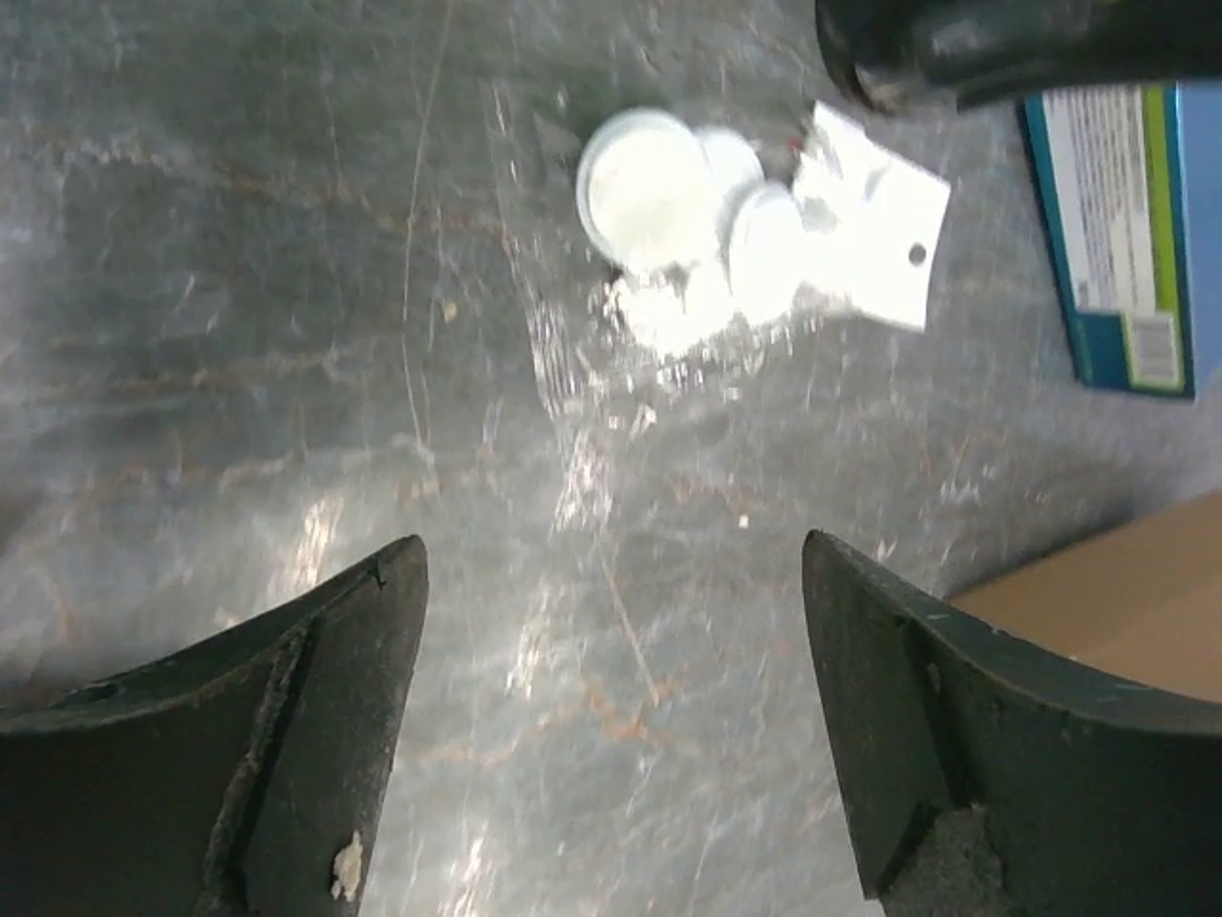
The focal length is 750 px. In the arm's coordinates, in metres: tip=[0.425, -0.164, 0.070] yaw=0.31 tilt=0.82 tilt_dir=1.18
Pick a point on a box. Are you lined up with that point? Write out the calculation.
Box: pixel (1127, 602)
Where the gripper would land if it went straight down: (489, 486)
Gap right in the image ~ 0.253 m
Gap up in the image ~ -0.081 m
Image right, in the arm's axes = (cos(yaw), sin(yaw)) = (cos(0.31), sin(0.31)) = (0.952, 0.305)
Image up, in the arm's axes = (-sin(yaw), cos(yaw)) = (-0.305, 0.952)
Move = gap right * image right + gap up * image up = 0.253 * (0.952, 0.305) + (-0.081) * (-0.305, 0.952) = (0.266, 0.000) m
Target = tip + move = (0.425, -0.164) + (0.266, 0.000) = (0.691, -0.164) m
Length of the move = sqrt(0.266**2 + 0.000**2) = 0.266 m
Lined up (within 0.02 m)? 0.266 >= 0.02, so no
